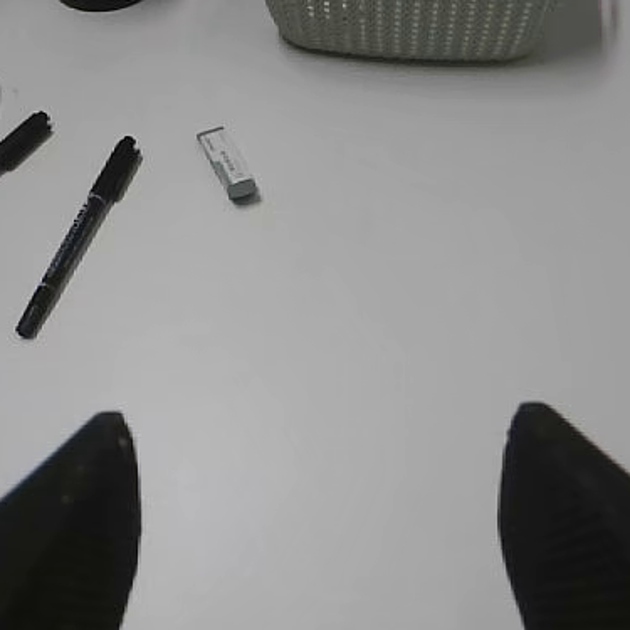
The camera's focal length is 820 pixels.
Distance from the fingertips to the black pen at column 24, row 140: 41.5 centimetres.
